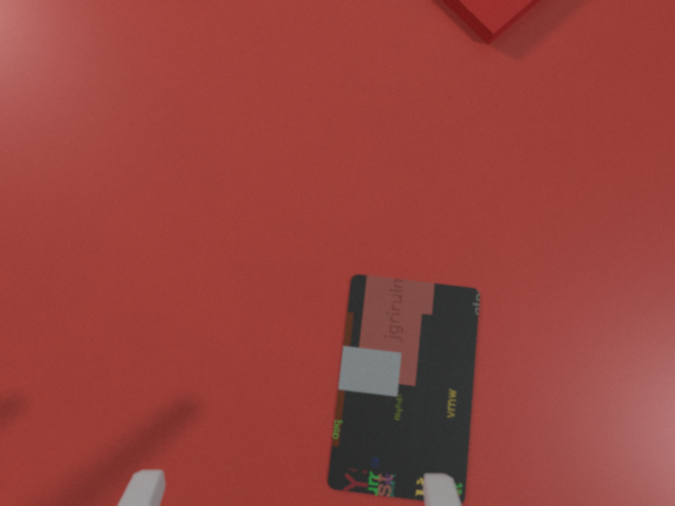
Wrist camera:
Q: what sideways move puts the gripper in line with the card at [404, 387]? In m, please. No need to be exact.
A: About 0.04 meters right.
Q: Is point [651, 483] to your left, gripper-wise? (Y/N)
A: N.
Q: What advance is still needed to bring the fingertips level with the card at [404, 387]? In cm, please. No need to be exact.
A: Close to 9 centimeters.
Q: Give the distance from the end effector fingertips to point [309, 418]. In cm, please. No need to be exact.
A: That's about 10 centimeters.
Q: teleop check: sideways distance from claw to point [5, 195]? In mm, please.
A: Just about 135 millimeters left.
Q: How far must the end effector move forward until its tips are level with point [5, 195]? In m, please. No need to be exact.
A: Roughly 0.14 meters.
